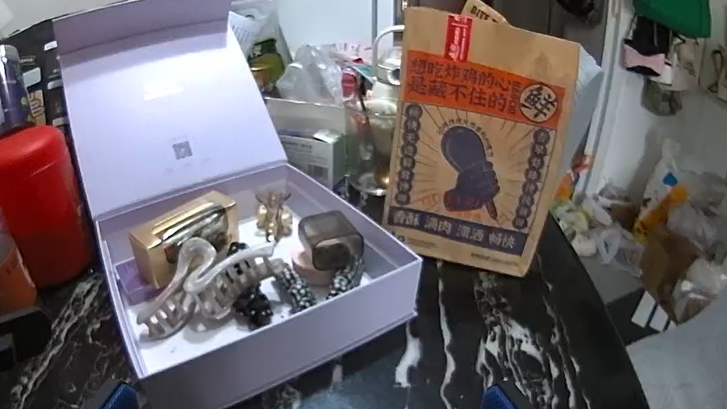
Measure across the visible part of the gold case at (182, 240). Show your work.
Actual size ~ 10.4 cm
Edge pixels: (136, 264), (237, 213)
Size in pixels = sqrt((237 - 136)**2 + (264 - 213)**2) = 113 px
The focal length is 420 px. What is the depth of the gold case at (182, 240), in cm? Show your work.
Distance = focal length * actual size / size in pixels = 420 * 10.4 / 113 = 38.7 cm
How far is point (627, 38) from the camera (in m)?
1.236
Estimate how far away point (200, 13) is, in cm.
44.1
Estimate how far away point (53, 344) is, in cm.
31.7
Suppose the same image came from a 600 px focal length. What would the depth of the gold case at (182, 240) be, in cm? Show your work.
Distance = focal length * actual size / size in pixels = 600 * 10.4 / 113 = 55.2 cm
